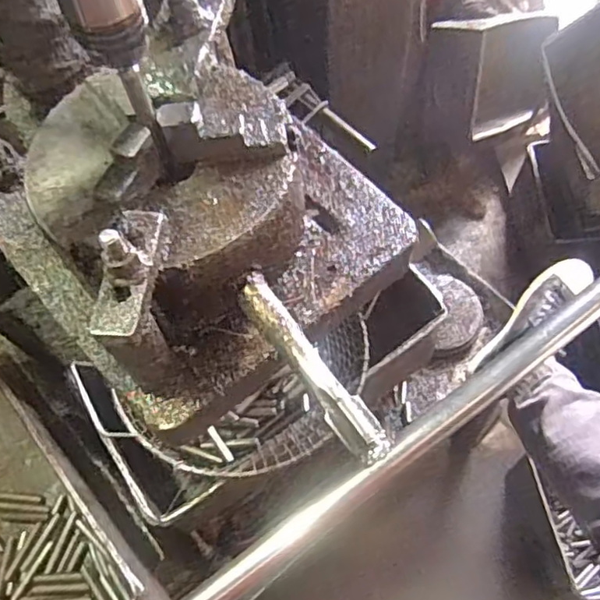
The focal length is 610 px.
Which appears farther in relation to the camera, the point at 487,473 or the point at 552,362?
the point at 487,473

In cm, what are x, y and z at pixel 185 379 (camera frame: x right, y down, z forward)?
(-8.4, 6.1, 44.8)

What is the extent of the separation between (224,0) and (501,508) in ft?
3.76

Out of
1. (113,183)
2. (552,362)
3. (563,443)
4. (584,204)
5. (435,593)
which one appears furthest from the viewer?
(584,204)

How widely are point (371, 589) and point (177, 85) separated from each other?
1118mm

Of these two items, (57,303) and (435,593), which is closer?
(57,303)

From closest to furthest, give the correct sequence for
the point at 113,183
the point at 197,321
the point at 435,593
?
the point at 113,183 < the point at 197,321 < the point at 435,593

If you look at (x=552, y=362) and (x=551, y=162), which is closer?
(x=552, y=362)

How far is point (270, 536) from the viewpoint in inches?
14.76

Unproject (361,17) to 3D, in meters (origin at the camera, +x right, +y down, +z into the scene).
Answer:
(0.115, -0.497, 1.152)

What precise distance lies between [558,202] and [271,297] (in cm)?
131.8

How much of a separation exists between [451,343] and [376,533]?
52.4cm

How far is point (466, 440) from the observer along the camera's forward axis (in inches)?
53.76

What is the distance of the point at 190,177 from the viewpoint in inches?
17.51

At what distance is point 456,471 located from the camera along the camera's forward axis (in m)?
1.33

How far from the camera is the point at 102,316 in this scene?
37.2cm

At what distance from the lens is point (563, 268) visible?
0.98 meters

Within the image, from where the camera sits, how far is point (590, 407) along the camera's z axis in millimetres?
737

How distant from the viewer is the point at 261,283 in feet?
1.48

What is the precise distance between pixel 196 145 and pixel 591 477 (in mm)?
543

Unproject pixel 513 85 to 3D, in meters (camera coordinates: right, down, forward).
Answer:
(0.689, -0.675, 2.004)

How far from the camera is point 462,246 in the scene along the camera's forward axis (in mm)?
1693

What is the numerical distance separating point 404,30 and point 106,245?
1092 mm
